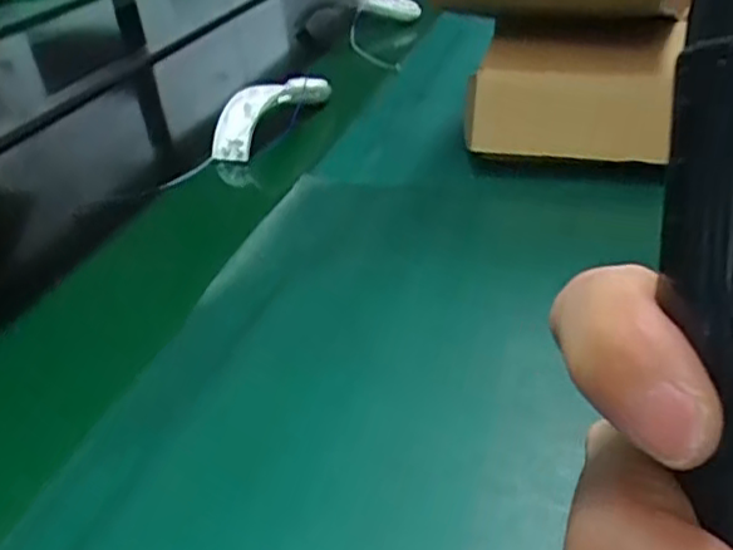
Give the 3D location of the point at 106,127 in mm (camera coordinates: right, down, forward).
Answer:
(-546, -309, 1575)

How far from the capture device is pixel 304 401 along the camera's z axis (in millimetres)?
435

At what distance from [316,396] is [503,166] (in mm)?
269

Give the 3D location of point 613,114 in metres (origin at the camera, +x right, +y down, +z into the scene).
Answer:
(0.201, -0.131, 0.613)

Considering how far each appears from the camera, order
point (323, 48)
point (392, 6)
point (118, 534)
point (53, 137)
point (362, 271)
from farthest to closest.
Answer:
point (53, 137) > point (323, 48) > point (392, 6) > point (362, 271) > point (118, 534)

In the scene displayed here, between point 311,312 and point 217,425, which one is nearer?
point 217,425

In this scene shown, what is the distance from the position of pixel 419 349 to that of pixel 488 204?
0.556ft

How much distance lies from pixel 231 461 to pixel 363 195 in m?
0.292

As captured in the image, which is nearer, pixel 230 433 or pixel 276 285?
pixel 230 433

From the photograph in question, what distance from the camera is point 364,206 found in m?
0.613

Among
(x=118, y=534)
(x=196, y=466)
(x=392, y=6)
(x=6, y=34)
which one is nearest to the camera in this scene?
(x=118, y=534)

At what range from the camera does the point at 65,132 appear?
1.568 m

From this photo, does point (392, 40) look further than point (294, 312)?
Yes

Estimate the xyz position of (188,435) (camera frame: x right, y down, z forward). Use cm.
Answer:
(-9.9, 8.9, 42.0)

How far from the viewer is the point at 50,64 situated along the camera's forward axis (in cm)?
206.4

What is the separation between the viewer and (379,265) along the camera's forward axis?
548 mm

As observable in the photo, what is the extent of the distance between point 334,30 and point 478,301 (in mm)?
577

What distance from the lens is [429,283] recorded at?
0.544m

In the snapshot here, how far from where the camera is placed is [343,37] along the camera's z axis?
953mm

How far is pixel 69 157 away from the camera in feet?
5.273

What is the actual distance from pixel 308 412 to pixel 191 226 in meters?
0.367

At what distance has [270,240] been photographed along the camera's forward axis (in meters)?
0.544

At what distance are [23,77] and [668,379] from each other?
2.303m
